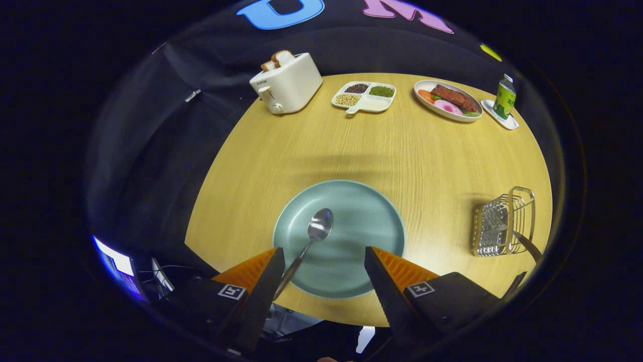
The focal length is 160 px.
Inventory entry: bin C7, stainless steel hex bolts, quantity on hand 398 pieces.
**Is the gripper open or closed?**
It is open.

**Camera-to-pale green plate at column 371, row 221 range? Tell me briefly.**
9.1 inches.

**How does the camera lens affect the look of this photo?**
The wide fisheye lens bends the scene and leaves the corners of the photo black.

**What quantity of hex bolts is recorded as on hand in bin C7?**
The entry records 398 pieces on hand.

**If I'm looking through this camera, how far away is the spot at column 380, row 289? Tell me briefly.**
It's roughly 3.6 inches from the lens.

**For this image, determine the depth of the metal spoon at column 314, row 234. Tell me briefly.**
9.7 inches or so.

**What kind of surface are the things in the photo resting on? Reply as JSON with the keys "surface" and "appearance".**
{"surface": "table", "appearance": "light wood grain"}

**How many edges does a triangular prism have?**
A triangular prism has nine edges.

